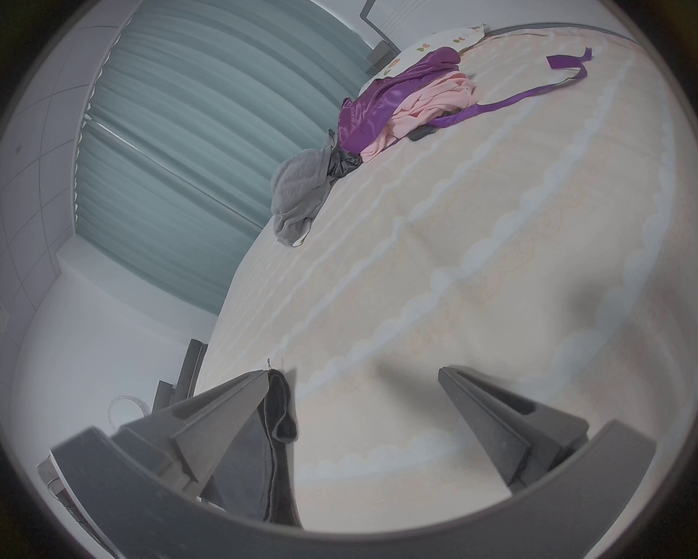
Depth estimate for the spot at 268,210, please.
151.6 cm from the camera.

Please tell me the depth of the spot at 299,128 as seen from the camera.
It's about 111.9 cm away.

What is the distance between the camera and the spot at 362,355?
Roughly 13.6 cm from the viewpoint.

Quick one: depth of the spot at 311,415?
About 14.2 cm.

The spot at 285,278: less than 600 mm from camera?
Yes

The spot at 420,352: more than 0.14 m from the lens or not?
No

